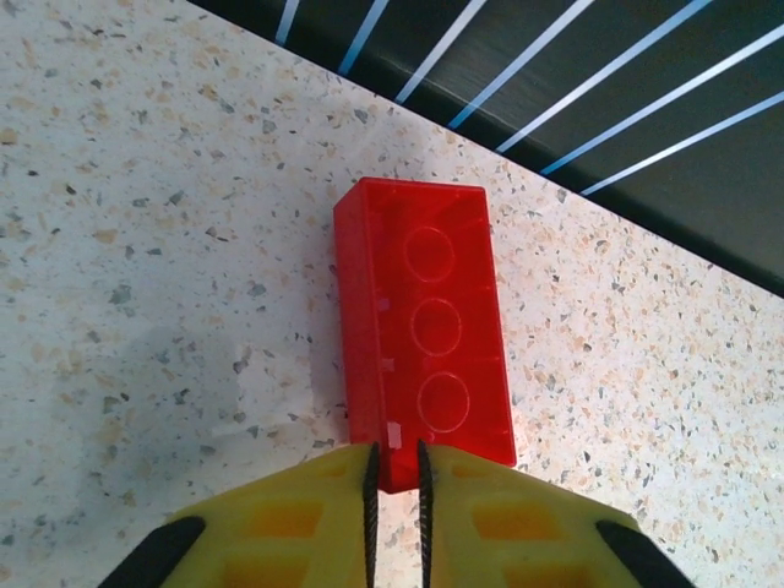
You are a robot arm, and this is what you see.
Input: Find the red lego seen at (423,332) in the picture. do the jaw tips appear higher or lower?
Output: Lower.
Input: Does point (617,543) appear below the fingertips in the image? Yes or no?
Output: Yes.
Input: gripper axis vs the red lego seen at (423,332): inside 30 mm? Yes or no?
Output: Yes
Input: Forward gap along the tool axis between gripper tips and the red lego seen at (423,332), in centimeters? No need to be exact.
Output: Approx. 3 cm.
